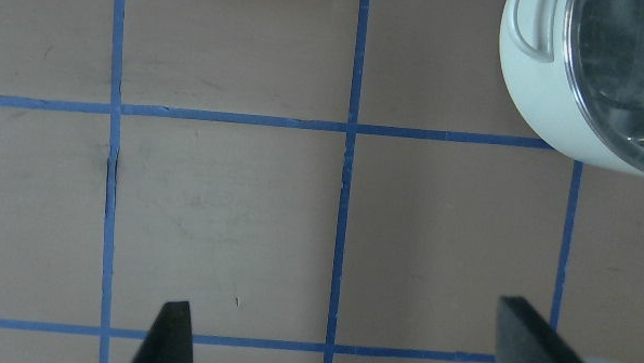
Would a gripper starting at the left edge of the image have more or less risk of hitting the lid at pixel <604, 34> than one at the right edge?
less

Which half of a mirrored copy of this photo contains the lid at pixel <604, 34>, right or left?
left

